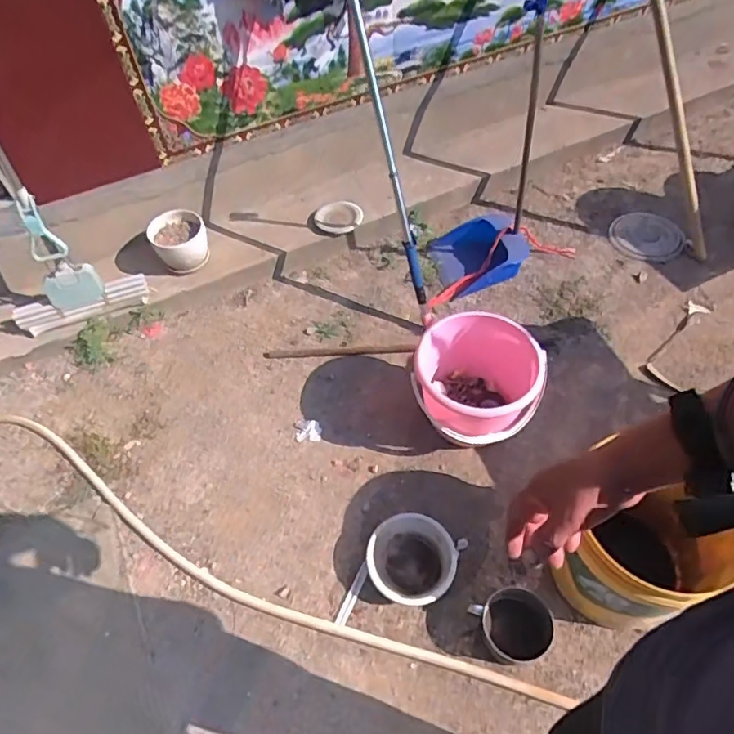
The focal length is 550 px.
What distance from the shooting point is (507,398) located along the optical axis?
142.6 centimetres

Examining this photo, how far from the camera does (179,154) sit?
169.7 centimetres

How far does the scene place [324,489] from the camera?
135.9cm

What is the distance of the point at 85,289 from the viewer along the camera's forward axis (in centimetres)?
157.3

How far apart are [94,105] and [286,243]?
672mm

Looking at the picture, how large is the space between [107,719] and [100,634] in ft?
0.542

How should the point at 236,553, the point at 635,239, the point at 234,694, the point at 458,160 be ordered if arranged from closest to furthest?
the point at 234,694
the point at 236,553
the point at 635,239
the point at 458,160

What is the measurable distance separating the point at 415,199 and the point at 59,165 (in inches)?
44.96

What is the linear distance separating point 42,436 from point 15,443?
2.75 inches

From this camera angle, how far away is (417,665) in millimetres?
1122

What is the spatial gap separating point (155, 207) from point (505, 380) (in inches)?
49.23

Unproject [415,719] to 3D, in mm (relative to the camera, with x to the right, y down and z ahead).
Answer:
(96, 693, 1079)

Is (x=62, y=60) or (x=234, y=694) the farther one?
(x=62, y=60)

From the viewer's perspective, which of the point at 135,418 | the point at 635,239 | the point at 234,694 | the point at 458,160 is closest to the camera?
the point at 234,694

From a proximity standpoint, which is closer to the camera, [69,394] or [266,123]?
[69,394]

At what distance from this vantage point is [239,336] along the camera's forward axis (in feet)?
5.496

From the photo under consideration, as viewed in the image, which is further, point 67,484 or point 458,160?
point 458,160

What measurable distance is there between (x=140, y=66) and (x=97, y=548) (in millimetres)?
1239

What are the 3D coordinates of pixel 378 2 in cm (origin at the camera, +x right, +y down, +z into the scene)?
(3.5, -108.1, 162.5)

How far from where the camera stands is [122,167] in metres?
1.644

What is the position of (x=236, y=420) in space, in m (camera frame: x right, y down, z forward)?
(-0.357, 0.146, 1.494)

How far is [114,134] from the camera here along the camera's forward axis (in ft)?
5.118

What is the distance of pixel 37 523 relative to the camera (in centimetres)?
131.5
